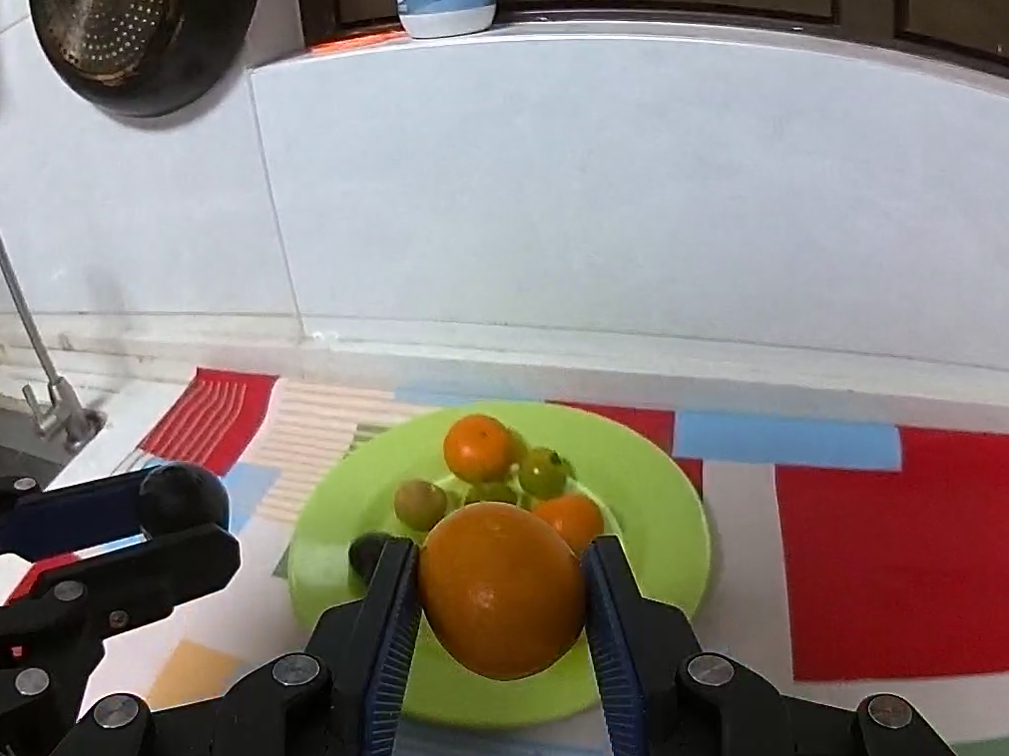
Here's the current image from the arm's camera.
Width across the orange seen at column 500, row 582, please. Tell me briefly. Close to 2.9cm.
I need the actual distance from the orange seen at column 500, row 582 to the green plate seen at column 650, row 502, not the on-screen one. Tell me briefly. Straight line: 23.8cm.
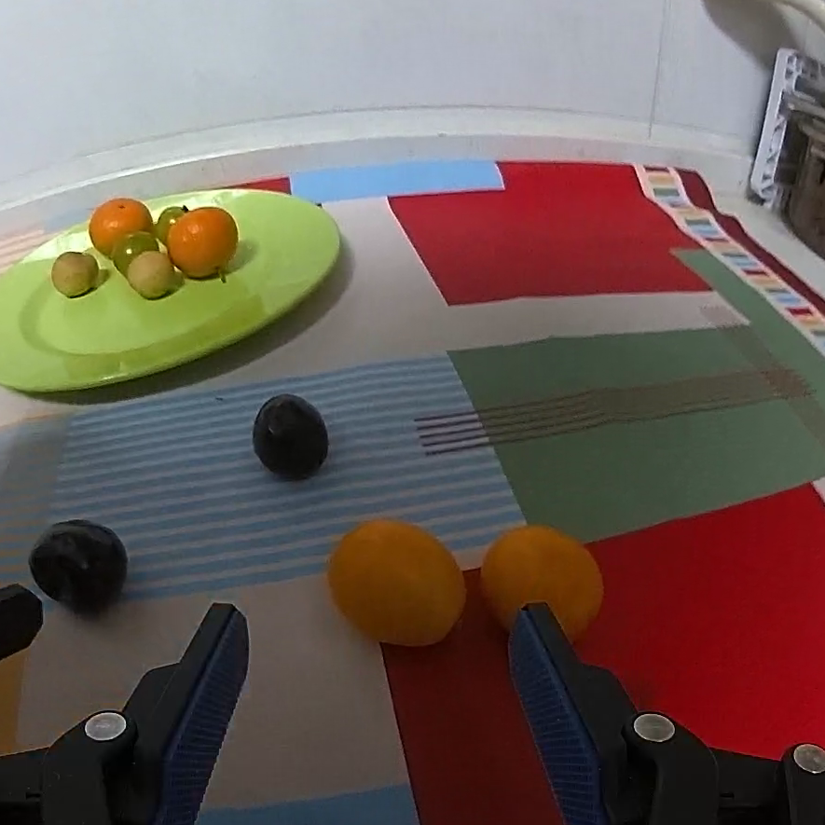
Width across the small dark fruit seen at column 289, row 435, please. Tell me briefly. Close to 2.5cm.
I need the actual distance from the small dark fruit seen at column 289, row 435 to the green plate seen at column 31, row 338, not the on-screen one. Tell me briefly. Straight line: 17.8cm.
